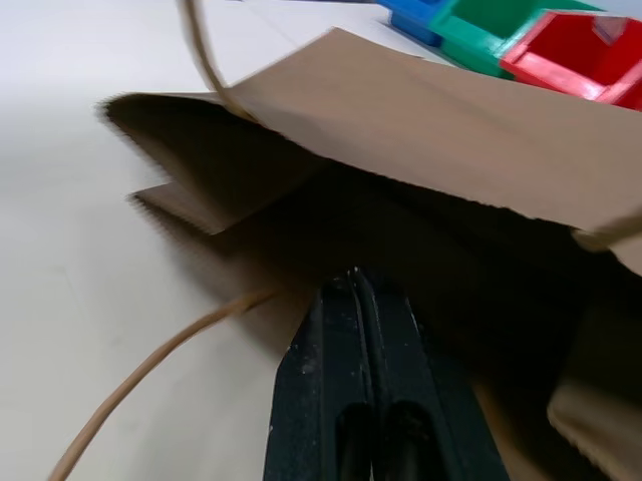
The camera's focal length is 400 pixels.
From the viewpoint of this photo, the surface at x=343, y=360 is 2.5 in away.
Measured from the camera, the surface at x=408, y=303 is 3.0 in away.
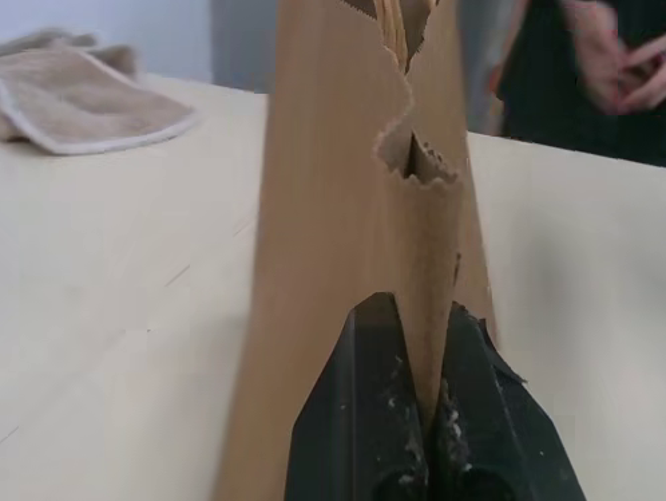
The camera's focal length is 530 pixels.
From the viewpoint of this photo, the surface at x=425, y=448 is 2.5 in away.
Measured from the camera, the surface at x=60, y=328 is 11.4 in away.
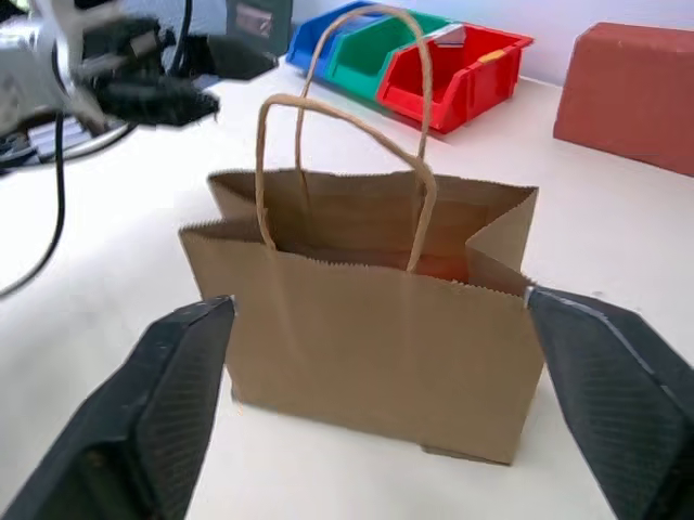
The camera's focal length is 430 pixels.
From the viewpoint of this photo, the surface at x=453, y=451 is 10.3 in away.
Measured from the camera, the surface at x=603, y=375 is 2.8 in away.
